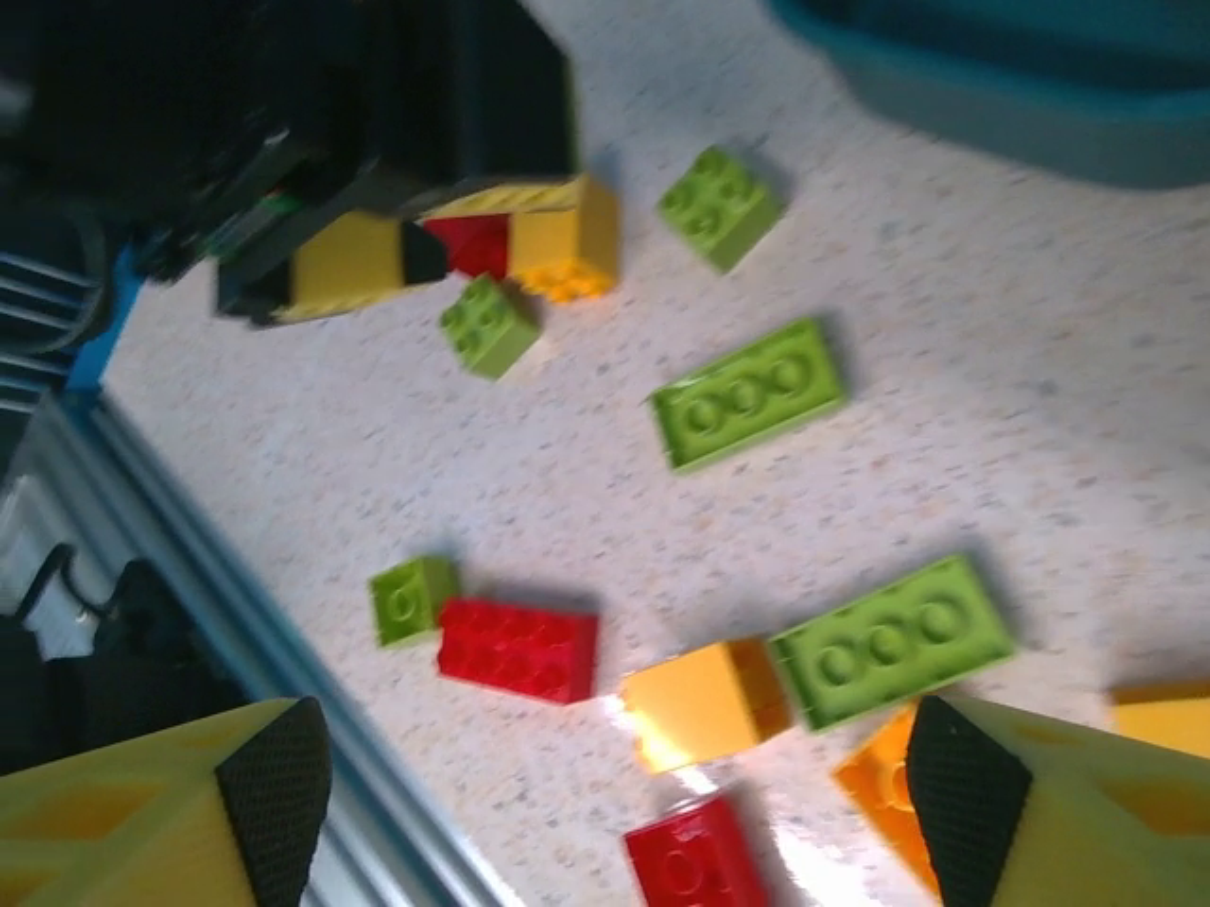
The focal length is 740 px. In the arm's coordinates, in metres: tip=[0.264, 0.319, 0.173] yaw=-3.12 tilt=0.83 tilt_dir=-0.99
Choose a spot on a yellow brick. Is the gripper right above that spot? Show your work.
Yellow brick: at (704, 703)
Spot straight below the gripper: (873, 667)
Error right in the image ≈ -0.046 m
Error up in the image ≈ -0.010 m
Image right, in the arm's axes = (cos(yaw), sin(yaw)) = (cos(-3.12), sin(-3.12)) = (-1.000, -0.022)
Image up, in the arm's axes = (-sin(yaw), cos(yaw)) = (0.022, -1.000)
Move = error right × image right + error up × image up = -0.046 × (-1.000, -0.022) + (-0.010) × (0.022, -1.000) = (0.046, 0.011) m
Target = tip + move = (0.264, 0.319) + (0.046, 0.011) = (0.310, 0.330) m
Length of the move = √(0.046² + 0.011²) = 0.047 m
Lined up (within 0.02 m)? 0.047 ≥ 0.02, so no
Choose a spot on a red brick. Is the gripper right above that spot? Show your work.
Red brick: at (517, 649)
Spot straight below the gripper: (873, 667)
Error right in the image ≈ -0.126 m
Error up in the image ≈ 0.005 m
Image right, in the arm's axes = (cos(yaw), sin(yaw)) = (cos(-3.12), sin(-3.12)) = (-1.000, -0.022)
Image up, in the arm's axes = (-sin(yaw), cos(yaw)) = (0.022, -1.000)
Move = error right × image right + error up × image up = -0.126 × (-1.000, -0.022) + 0.005 × (0.022, -1.000) = (0.126, -0.002) m
Target = tip + move = (0.264, 0.319) + (0.126, -0.002) = (0.390, 0.317) m
Length of the move = √(0.126² + (-0.002)²) = 0.126 m
Lined up (within 0.02 m)? 0.126 ≥ 0.02, so no
